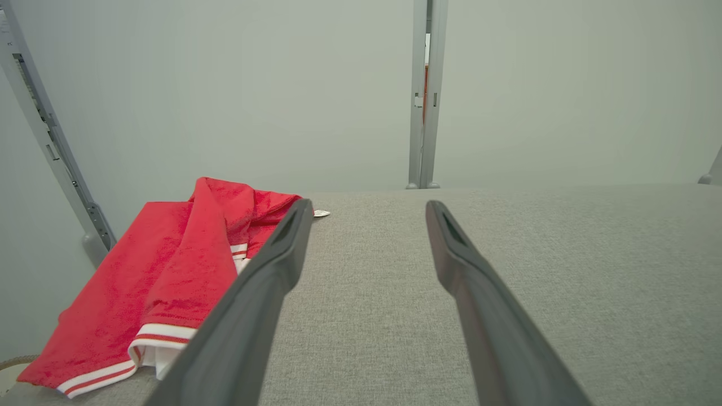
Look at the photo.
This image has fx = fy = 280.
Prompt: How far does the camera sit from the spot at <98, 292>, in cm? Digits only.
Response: 25.1

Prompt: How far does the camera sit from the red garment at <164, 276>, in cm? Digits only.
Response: 23.2

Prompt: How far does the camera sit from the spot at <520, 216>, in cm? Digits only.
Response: 39.7

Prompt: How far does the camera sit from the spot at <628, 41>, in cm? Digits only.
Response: 67.9

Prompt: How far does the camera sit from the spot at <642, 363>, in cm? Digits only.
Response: 20.4

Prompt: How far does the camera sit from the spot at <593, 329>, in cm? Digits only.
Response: 23.2

